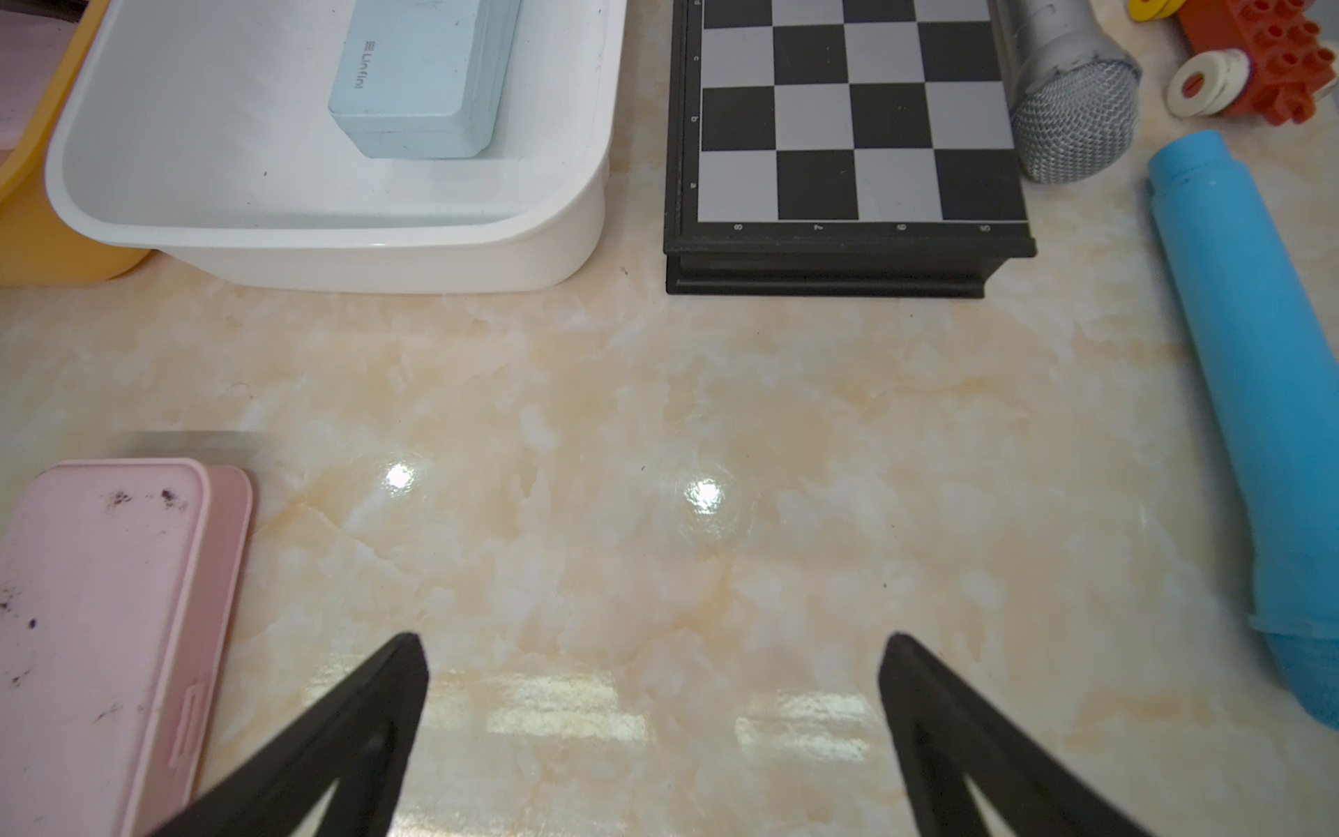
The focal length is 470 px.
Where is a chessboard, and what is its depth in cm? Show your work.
Pixel: (844, 167)
Edge pixels: (669, 148), (1012, 148)
Size in the image = 1012 - 669 = 343 px
Real size ≈ 15.8 cm
Depth = focal length * real size / size in the image = 470 * 15.8 / 343 = 21.7 cm
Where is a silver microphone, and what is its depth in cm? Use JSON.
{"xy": [1071, 77], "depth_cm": 21.4}
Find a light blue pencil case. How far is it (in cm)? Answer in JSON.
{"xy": [415, 94], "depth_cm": 21.8}
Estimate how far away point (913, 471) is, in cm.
21.6
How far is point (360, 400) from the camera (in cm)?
24.5
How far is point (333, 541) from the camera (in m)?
0.23
